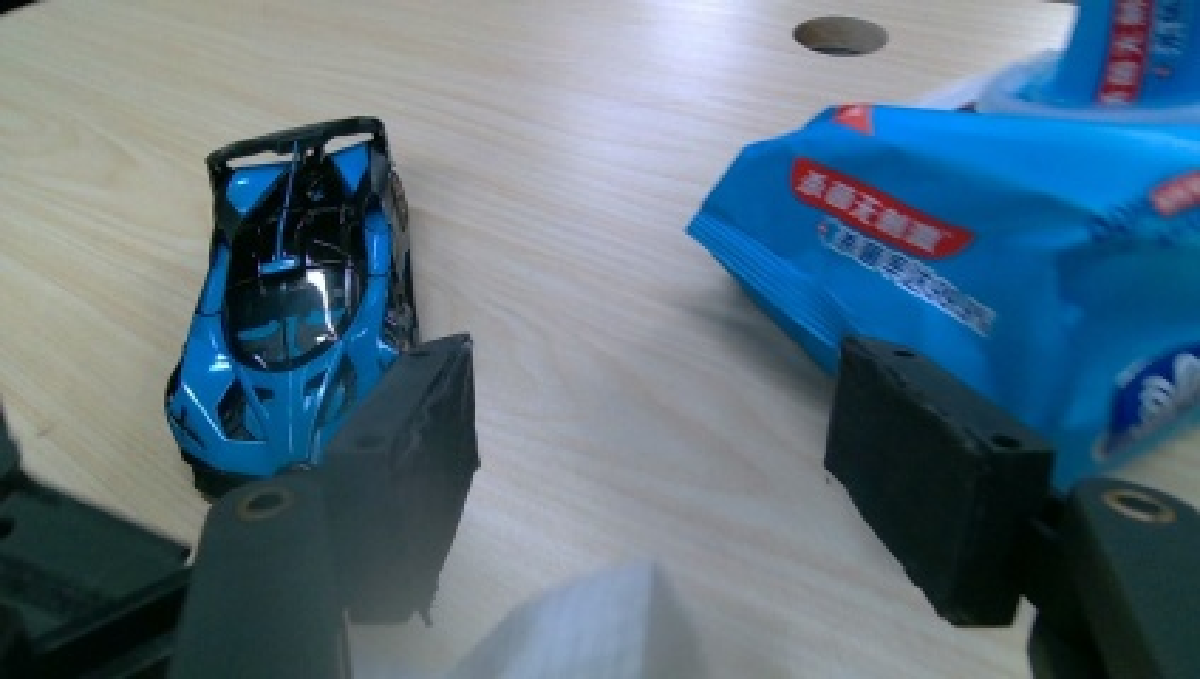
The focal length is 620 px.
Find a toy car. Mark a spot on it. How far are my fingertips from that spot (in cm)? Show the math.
Where the fingertips would meet: at (647, 374), depth ≈ 11.2 cm
Toy car: at (301, 332), depth ≈ 18.0 cm
Forward = object depth - fingertip depth = 18.0 - 11.2 = 6.8 cm
Right of the fingertips ≈ -9.6 cm
Down from the fingertips ≈ -0.8 cm
Straight-line distance = √(forward² + right² + down²) = √(6.8² + (-9.6)² + (-0.8)²) = 11.8 cm
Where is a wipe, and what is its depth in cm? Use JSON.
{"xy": [980, 239], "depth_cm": 13.2}
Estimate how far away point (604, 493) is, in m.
0.166
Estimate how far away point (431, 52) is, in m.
0.355
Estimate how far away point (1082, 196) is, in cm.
11.8
